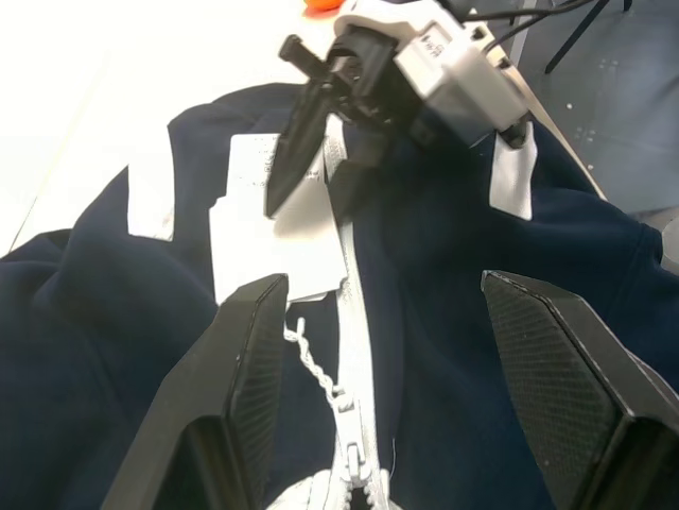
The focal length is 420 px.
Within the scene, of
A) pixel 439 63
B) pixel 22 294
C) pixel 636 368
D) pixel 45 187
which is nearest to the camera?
pixel 636 368

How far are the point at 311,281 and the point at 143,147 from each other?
14.6 centimetres

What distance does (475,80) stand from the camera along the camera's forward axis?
0.163m

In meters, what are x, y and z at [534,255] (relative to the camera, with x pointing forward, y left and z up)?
(0.215, -0.101, 0.000)

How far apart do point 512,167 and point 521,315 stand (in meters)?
0.178

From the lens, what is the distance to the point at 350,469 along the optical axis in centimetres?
15.2

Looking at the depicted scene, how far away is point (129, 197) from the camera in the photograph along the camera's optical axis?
0.239 m

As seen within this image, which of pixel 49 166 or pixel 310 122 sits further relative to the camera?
pixel 49 166

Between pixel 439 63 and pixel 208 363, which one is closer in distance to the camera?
pixel 208 363

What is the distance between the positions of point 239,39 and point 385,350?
42.2cm

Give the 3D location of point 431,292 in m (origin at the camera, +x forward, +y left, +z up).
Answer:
(0.216, -0.047, -0.019)

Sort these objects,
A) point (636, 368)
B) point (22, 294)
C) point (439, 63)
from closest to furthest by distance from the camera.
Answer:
point (636, 368), point (439, 63), point (22, 294)

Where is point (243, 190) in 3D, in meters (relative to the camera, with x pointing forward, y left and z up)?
(0.257, 0.059, 0.040)

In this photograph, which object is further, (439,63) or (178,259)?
(178,259)

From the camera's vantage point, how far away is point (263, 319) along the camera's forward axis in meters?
0.081

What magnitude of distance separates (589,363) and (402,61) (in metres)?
0.153

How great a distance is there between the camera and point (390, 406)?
18.1 cm

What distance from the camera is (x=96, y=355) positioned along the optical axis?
205 millimetres

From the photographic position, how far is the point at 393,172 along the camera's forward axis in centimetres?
24.9

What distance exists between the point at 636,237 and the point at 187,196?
0.811 feet

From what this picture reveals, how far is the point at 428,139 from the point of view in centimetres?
23.6

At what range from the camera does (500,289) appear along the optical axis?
0.324 feet
